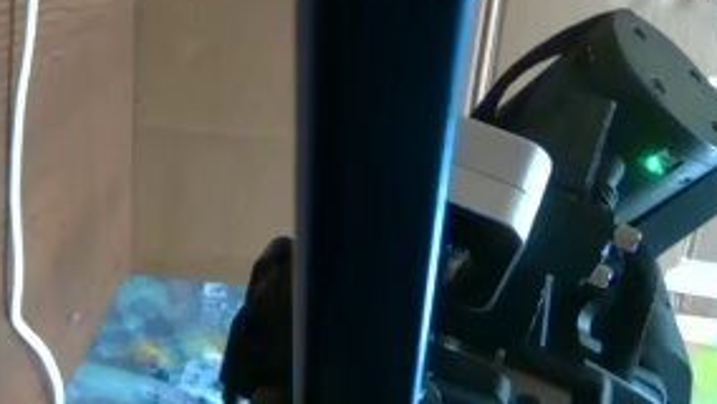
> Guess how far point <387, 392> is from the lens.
6.7 cm
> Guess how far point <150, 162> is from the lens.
105.6 cm
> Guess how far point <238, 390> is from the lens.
25.9 cm
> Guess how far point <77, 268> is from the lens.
84.7 cm
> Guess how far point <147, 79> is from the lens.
101.4 cm
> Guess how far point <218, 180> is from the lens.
106.8 cm
